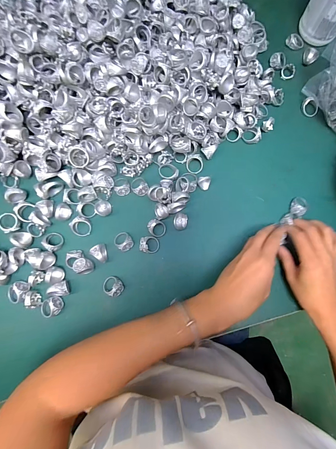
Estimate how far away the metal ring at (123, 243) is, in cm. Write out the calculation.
Endpoints: (117, 235), (131, 248)
Real size ≈ 2.8 cm
Size in the image = √((131 − 117)² + (248 − 235)²) = 19 px
Focal length ≈ 250 px
Distance = focal length × real size ÷ size in the image = 250 × 2.8 ÷ 19 = 36.8 cm
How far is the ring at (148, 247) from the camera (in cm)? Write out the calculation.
Endpoints: (139, 245), (159, 245)
Real size ≈ 2.9 cm
Size in the image = 159 − 139 = 20 px
Distance = focal length × real size ÷ size in the image = 250 × 2.9 ÷ 20 = 36.2 cm
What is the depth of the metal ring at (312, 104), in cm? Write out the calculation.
Endpoints: (309, 96), (309, 117)
Real size ≈ 3.5 cm
Size in the image = 117 − 96 = 21 px
Distance = focal length × real size ÷ size in the image = 250 × 3.5 ÷ 21 = 41.7 cm
